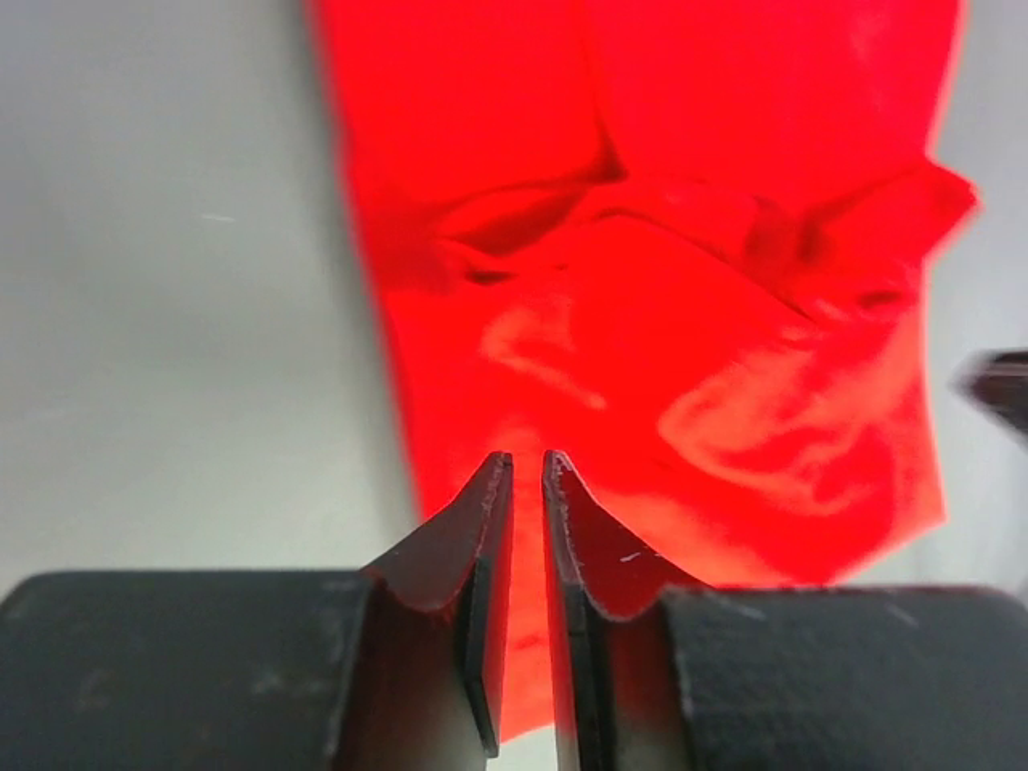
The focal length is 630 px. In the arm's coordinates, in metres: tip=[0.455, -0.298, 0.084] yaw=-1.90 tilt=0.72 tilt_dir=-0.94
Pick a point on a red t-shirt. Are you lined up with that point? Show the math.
Red t-shirt: at (675, 322)
Where the gripper would land, going straight down: (460, 412)
Offset right in the image ≈ 0.074 m
Offset up in the image ≈ 0.021 m
Image right, in the arm's axes = (cos(yaw), sin(yaw)) = (cos(-1.90), sin(-1.90)) = (-0.323, -0.946)
Image up, in the arm's axes = (-sin(yaw), cos(yaw)) = (0.946, -0.323)
Move = offset right × image right + offset up × image up = 0.074 × (-0.323, -0.946) + 0.021 × (0.946, -0.323) = (-0.004, -0.077) m
New position = tip + move = (0.455, -0.298) + (-0.004, -0.077) = (0.451, -0.375) m
Distance to move = √((-0.004)² + (-0.077)²) = 0.077 m
Lined up (within 0.02 m)? 0.077 ≥ 0.02, so no
